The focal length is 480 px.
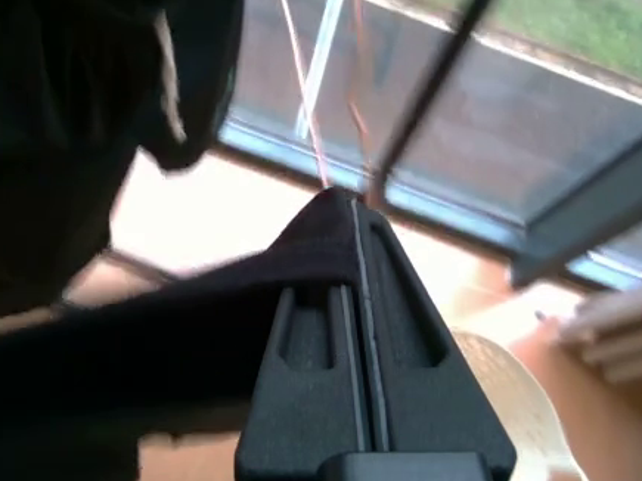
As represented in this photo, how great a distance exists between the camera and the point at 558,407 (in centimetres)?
134.2

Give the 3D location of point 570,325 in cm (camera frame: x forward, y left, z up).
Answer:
(142.0, -72.7, -24.8)

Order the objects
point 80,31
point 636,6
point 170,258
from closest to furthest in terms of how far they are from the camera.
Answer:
point 80,31 → point 636,6 → point 170,258

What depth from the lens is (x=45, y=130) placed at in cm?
51.6

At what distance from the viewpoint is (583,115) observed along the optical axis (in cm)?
115.3

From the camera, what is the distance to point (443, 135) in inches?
51.90

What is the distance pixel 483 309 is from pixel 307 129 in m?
0.729

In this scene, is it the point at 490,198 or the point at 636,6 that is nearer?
the point at 636,6

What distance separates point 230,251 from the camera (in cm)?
130.2

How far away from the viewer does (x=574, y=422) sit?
1.335 metres

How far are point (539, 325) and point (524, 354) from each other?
10.9 centimetres

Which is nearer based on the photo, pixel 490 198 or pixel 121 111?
pixel 121 111

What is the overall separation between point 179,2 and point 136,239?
810 mm

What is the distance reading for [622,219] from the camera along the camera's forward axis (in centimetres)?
112.8

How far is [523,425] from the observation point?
1011 mm

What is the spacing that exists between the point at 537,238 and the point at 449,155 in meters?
0.362

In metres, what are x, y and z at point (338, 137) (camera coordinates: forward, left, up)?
(1.422, -0.051, 0.303)

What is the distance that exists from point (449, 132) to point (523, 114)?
188mm

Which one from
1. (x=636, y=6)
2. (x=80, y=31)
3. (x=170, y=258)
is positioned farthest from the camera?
(x=170, y=258)

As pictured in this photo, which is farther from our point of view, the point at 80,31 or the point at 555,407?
the point at 555,407

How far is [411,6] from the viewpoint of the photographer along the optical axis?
100.0cm

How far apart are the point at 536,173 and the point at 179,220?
3.272 feet

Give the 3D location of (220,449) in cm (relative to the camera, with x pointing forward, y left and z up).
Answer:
(112.6, 23.7, -49.2)
